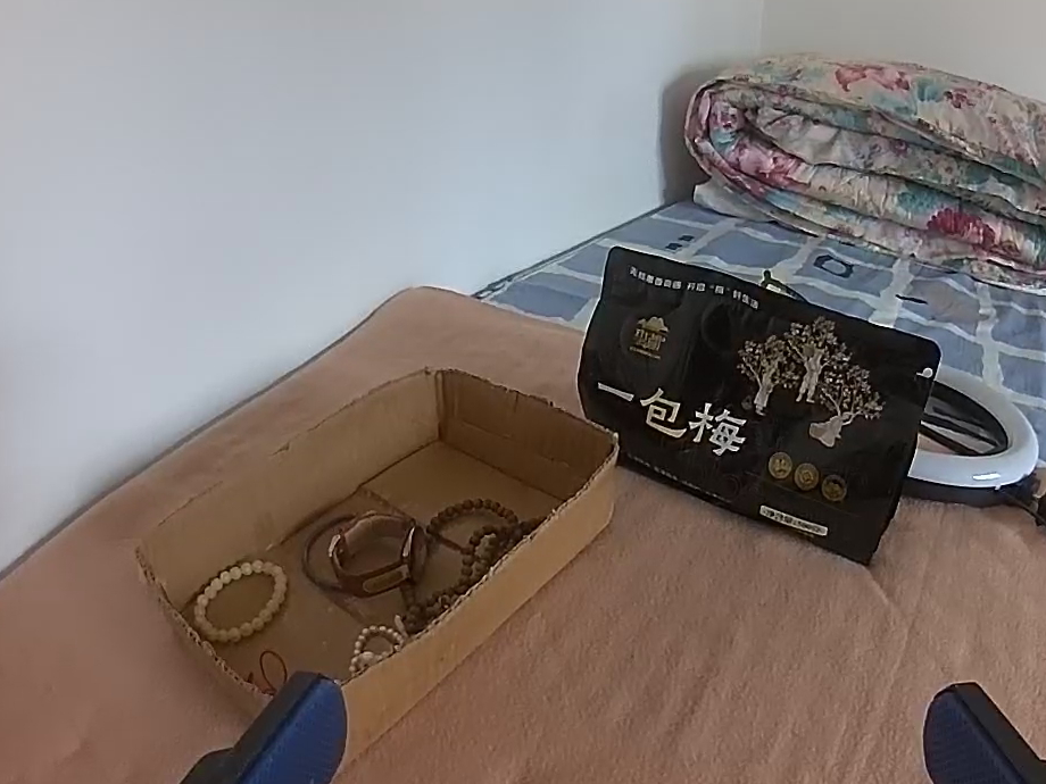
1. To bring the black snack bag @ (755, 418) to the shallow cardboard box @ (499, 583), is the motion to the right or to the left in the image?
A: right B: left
B
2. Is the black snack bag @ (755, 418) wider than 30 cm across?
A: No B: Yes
A
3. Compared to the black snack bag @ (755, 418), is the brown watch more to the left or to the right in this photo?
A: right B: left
B
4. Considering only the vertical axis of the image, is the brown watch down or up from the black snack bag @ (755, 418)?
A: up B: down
B
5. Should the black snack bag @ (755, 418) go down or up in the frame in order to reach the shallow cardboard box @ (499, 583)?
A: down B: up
A
